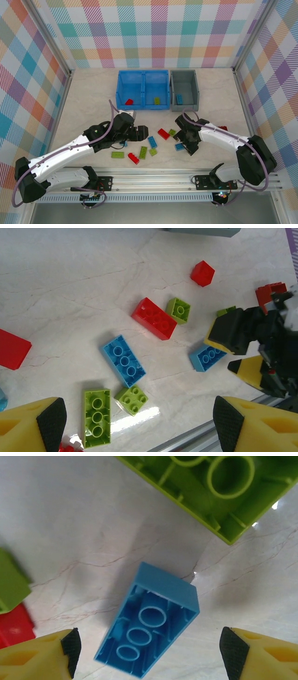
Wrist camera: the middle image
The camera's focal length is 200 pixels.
Q1. For the tool to point directly at the long green brick near <96, 417>, does it move up or down in the camera picture? Return JSON.
A1. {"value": "down"}

Q2. The gripper must shift which way to line up with the long green brick near <96, 417>, left or right? Return JSON.
A2. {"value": "left"}

Q3. Could you estimate how far the small green brick near <132, 399> is from the camera (inches)? Roughly is fine. Return JSON.
A3. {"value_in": 10}

Q4. After a 6 inches push forward along its pointing axis, is the end effector still shy of the long green brick near <96, 417>? Return JSON.
A4. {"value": false}

